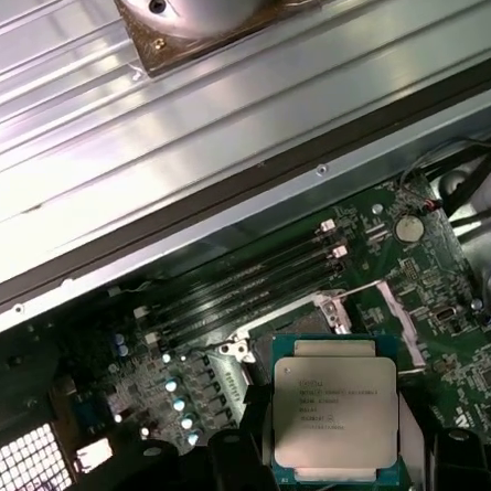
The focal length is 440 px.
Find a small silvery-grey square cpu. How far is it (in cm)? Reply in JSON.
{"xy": [335, 403], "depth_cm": 14.6}
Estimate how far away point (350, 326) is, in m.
0.31
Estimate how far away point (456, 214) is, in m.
0.34
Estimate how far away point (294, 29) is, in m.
0.37
